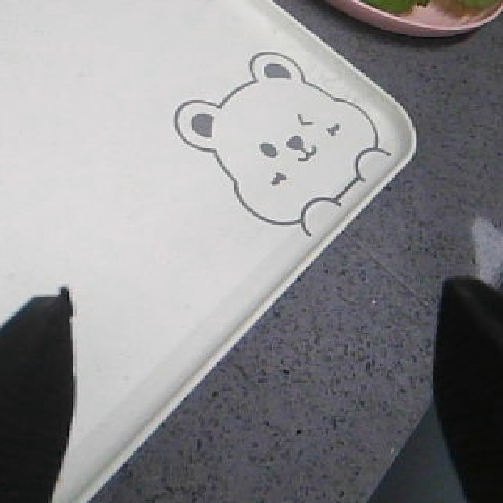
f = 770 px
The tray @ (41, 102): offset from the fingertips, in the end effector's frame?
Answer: Left: 10.2 centimetres, then down: 5.3 centimetres, then forward: 27.3 centimetres.
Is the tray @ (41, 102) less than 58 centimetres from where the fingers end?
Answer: Yes.
